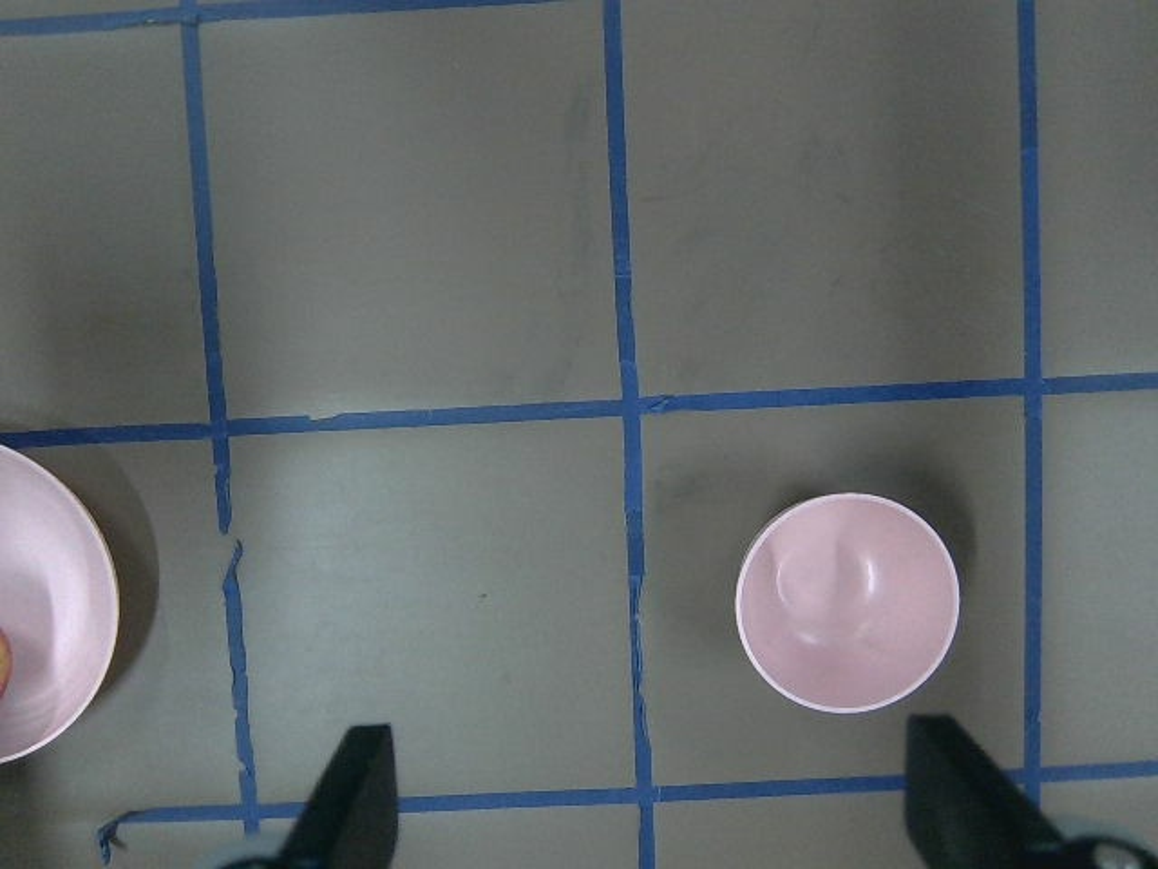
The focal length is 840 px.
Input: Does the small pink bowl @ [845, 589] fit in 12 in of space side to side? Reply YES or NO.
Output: YES
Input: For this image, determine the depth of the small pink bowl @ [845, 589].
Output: Approx. 50.2 cm
